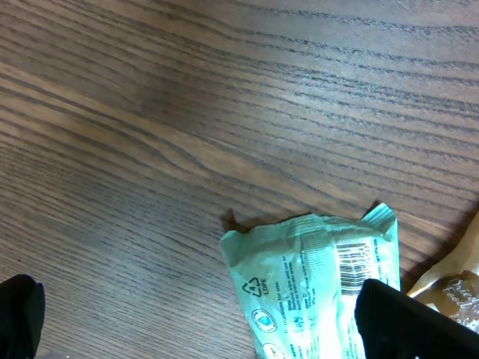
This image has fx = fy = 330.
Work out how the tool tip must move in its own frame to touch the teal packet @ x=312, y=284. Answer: 5.5 centimetres right; 3.4 centimetres down; 3.9 centimetres forward
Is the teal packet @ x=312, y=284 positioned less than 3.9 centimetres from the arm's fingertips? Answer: No
